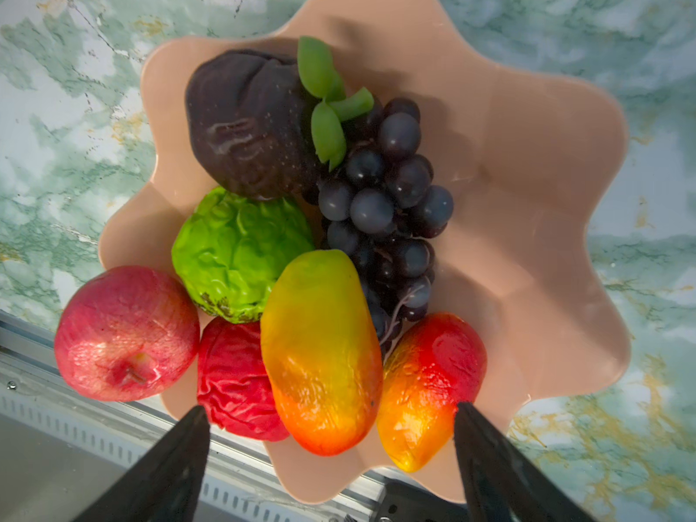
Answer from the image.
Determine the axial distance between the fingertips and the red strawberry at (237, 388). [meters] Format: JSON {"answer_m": 0.037}
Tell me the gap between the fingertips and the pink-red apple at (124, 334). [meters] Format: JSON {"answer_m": 0.096}
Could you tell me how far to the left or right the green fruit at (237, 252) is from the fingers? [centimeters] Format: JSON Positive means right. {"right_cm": -3.9}
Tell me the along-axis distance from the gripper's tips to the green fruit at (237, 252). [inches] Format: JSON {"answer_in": 2.1}
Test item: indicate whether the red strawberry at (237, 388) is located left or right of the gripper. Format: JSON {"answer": "left"}
